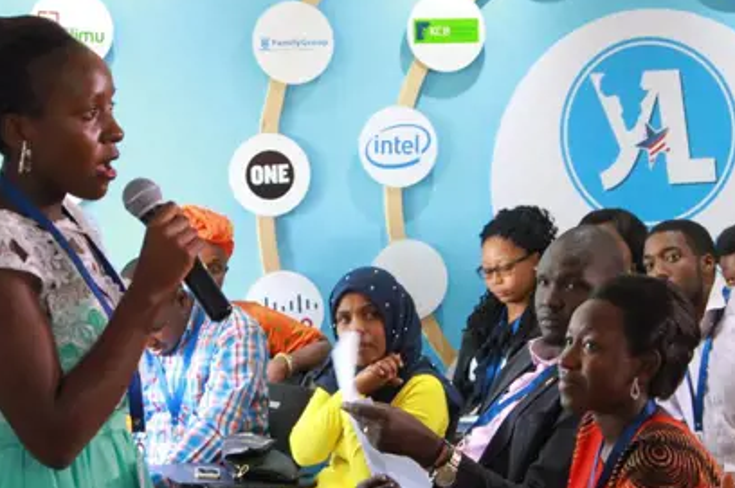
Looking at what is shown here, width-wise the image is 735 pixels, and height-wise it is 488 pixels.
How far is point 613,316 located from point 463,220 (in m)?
3.38

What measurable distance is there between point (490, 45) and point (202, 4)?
1275 mm

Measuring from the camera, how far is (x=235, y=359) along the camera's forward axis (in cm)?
403

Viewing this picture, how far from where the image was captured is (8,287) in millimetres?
1475

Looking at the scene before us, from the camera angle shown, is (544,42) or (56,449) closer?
(56,449)

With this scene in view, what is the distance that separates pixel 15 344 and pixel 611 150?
4.57m

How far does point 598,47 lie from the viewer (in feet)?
18.9

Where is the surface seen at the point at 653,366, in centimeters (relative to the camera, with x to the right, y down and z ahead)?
(51, 22, 231)

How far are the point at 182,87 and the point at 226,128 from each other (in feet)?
0.84

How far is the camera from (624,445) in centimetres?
221

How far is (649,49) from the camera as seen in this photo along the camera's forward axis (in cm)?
578

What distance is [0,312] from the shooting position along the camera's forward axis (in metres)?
1.47

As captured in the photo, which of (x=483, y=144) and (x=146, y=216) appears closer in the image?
(x=146, y=216)

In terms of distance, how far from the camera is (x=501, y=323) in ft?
13.5

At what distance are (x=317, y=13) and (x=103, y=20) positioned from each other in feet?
3.00

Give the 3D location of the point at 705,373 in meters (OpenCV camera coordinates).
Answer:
(1.17, 0.45, 4.46)

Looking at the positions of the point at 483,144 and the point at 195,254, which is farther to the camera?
the point at 483,144

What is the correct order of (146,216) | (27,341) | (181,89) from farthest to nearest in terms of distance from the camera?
(181,89)
(146,216)
(27,341)

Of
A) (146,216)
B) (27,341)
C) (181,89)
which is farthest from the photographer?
(181,89)

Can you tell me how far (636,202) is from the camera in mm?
5744

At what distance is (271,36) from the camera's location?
5.59 meters

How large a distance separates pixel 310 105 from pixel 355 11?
1.49ft

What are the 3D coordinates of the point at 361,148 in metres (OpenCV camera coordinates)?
(-0.03, -0.42, 5.63)
